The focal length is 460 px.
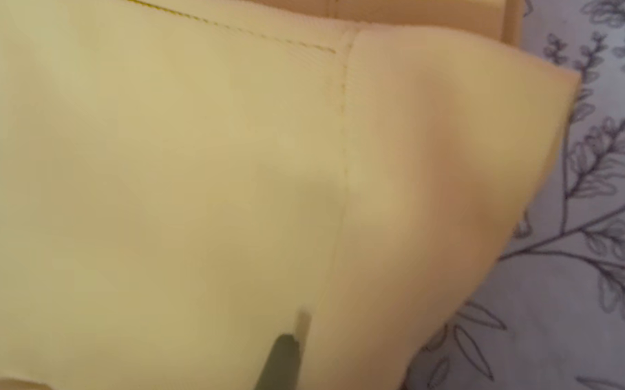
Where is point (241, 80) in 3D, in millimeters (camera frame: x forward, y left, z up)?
(109, 17, 26)

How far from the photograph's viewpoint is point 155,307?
0.415 feet

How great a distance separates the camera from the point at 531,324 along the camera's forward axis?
9.3cm

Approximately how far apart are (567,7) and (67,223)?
0.453ft

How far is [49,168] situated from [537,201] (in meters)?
0.133

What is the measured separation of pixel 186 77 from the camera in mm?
116

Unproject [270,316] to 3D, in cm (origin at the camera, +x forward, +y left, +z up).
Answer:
(11.3, 0.9, -2.5)

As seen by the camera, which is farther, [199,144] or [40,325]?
[40,325]

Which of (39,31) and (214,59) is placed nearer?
(214,59)

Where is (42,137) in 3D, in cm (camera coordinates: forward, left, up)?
(14.4, 8.2, 1.7)

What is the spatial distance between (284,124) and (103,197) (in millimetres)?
60

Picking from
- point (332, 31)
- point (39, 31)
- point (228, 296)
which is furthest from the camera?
point (39, 31)

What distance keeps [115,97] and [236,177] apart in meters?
0.044

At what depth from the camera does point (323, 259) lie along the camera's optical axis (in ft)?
0.347

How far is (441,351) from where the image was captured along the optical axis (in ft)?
0.331

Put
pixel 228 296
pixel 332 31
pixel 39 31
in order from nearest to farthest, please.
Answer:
1. pixel 332 31
2. pixel 228 296
3. pixel 39 31

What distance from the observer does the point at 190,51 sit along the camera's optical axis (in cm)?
11.4

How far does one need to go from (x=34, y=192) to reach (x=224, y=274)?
7.1 cm

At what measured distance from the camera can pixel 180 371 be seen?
125mm

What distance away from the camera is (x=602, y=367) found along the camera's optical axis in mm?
88

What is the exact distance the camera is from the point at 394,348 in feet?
0.285
